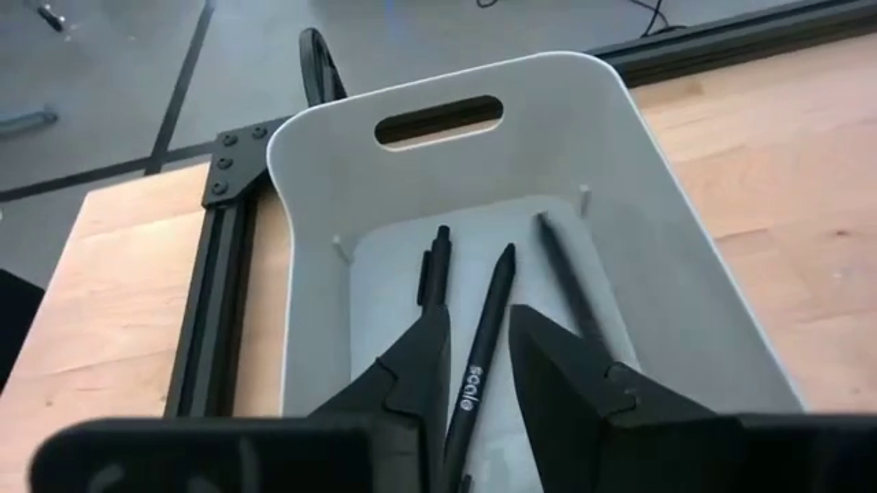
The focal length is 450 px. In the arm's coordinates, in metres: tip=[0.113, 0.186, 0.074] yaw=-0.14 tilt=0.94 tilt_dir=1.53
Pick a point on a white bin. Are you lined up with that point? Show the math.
White bin: pixel (452, 95)
Where the gripper would land if it went straight down: (496, 416)
Error right in the image: about -0.008 m
Error up in the image: about 0.112 m
Image right, in the arm's axes = (cos(yaw), sin(yaw)) = (cos(-0.14), sin(-0.14)) = (0.990, -0.140)
Image up, in the arm's axes = (-sin(yaw), cos(yaw)) = (0.140, 0.990)
Move = error right * image right + error up * image up = -0.008 * (0.990, -0.140) + 0.112 * (0.140, 0.990) = (0.008, 0.112) m
Target = tip + move = (0.113, 0.186) + (0.008, 0.112) = (0.121, 0.298) m
Length of the move = sqrt(0.008^2 + 0.112^2) = 0.112 m
Lined up (within 0.02 m)? 0.112 >= 0.02, so no
